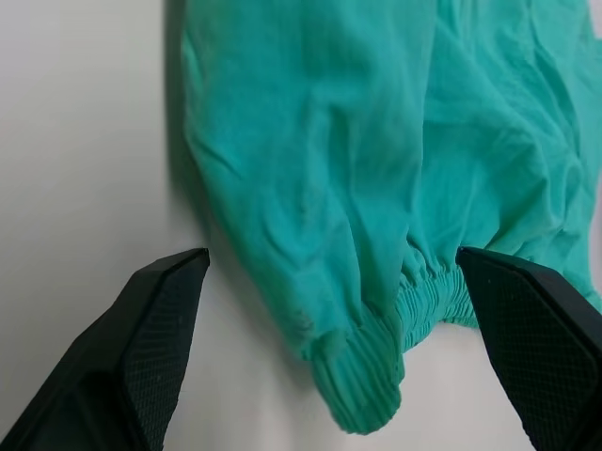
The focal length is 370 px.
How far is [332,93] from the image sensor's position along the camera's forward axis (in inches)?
3.45

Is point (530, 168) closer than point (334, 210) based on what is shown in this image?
No

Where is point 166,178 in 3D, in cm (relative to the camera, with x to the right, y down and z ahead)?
(-3.4, -1.2, 9.6)

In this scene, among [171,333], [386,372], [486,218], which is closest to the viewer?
[171,333]

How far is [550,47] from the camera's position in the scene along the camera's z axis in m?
0.190

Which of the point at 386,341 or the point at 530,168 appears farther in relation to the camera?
the point at 530,168

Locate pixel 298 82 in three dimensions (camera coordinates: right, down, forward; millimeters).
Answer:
(0, -33, 85)

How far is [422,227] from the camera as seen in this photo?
130mm

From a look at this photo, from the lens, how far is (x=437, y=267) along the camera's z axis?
0.134 meters

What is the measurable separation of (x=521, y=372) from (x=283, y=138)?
0.070 metres

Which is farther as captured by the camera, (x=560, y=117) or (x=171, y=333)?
(x=560, y=117)

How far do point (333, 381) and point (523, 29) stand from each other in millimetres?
189

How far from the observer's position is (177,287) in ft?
0.254

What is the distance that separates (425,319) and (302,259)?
0.224 ft

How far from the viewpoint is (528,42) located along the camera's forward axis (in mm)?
181

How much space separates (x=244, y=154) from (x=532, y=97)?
0.533 feet

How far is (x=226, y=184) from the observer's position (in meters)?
0.082

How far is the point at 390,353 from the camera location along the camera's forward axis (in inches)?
4.23

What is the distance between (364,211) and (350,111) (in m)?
0.028

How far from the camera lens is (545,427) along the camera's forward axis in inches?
2.61

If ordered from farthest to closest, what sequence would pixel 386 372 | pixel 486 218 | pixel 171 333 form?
pixel 486 218
pixel 386 372
pixel 171 333

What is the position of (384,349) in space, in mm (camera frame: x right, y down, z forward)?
(25, 36, 107)

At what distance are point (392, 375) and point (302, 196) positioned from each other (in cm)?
6.0
